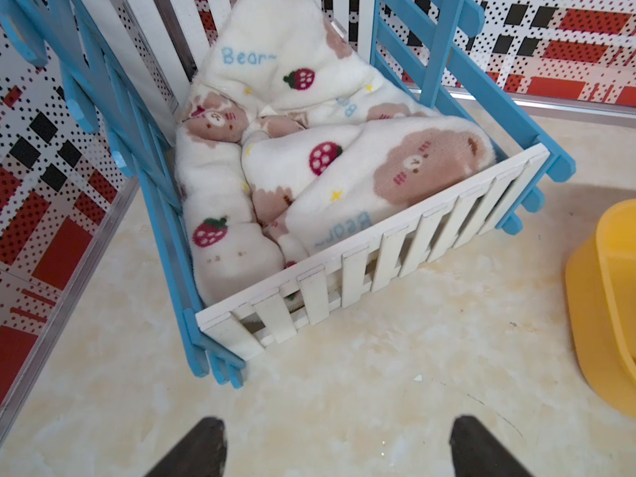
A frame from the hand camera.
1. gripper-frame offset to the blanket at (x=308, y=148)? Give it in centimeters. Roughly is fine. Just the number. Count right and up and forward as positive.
(-2, 4, 23)
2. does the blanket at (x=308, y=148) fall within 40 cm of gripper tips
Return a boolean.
true
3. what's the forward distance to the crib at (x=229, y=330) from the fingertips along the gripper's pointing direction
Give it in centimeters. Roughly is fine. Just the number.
10
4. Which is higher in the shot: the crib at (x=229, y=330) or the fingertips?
the crib at (x=229, y=330)
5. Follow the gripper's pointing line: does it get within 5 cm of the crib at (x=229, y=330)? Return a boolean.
false
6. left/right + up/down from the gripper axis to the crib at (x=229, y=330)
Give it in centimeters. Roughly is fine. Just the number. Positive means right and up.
(-7, -5)
